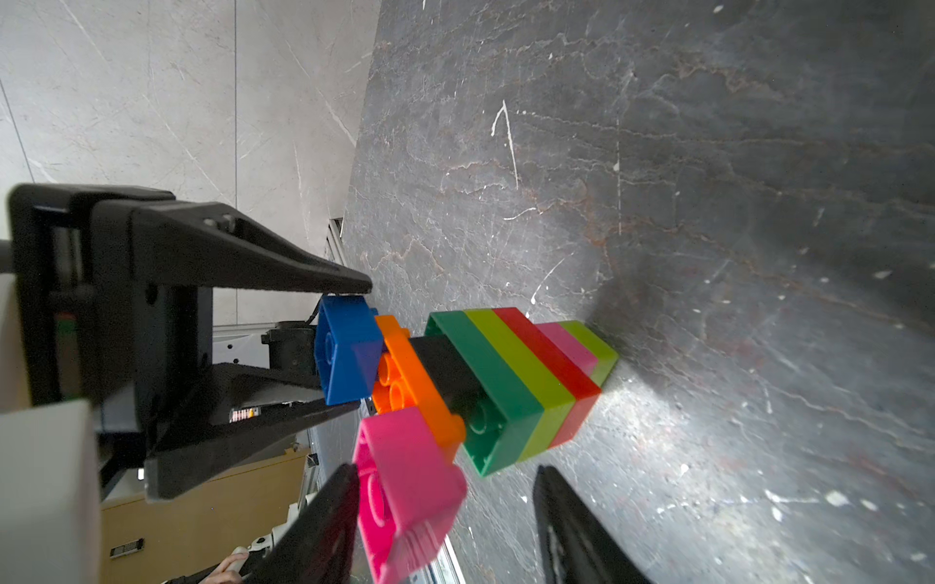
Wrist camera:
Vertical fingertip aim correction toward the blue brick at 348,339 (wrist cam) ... up
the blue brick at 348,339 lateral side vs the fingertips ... left
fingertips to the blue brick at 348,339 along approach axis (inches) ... 2
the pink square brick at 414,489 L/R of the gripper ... left
